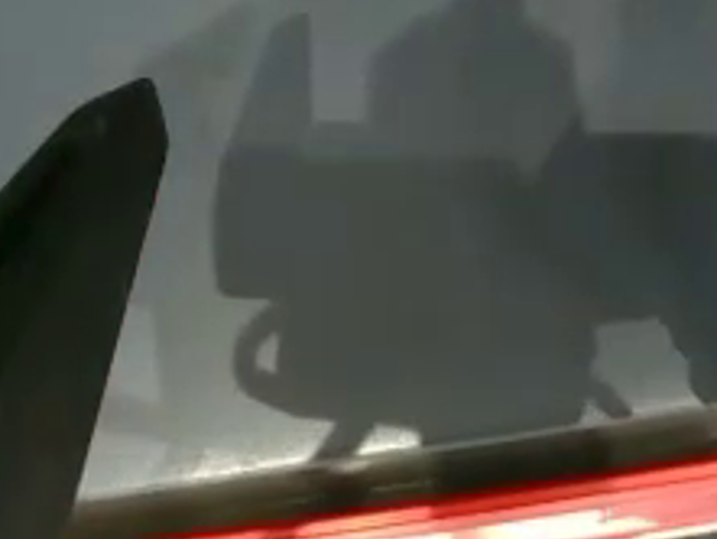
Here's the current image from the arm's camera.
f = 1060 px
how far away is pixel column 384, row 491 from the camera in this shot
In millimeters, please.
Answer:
212
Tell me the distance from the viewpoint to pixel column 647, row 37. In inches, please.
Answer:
8
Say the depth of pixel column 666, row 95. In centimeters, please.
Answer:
21
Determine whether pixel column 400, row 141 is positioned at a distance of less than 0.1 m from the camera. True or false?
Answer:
false
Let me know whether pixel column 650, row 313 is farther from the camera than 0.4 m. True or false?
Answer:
false
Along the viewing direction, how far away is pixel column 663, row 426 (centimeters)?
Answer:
21
